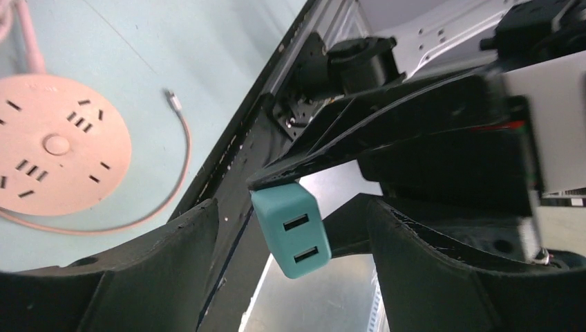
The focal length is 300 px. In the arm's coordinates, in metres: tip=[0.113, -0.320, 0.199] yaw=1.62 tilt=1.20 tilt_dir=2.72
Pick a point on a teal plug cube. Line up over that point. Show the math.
Teal plug cube: pixel (283, 203)
Where the gripper would land: (291, 204)
Error right in the picture ≈ -0.012 m
Error up in the picture ≈ 0.001 m
Picture right, in the arm's axes = (cos(yaw), sin(yaw)) = (cos(1.62), sin(1.62)) = (-0.049, 0.999)
Picture up, in the arm's axes = (-sin(yaw), cos(yaw)) = (-0.999, -0.049)
Move = error right × picture right + error up × picture up = -0.012 × (-0.049, 0.999) + 0.001 × (-0.999, -0.049) = (0.000, -0.012) m
Target = tip + move = (0.113, -0.320) + (0.000, -0.012) = (0.113, -0.332) m
Distance to move = √(0.000² + (-0.012)²) = 0.012 m
Lined up before moving (within 0.02 m)? 0.012 < 0.02, so yes
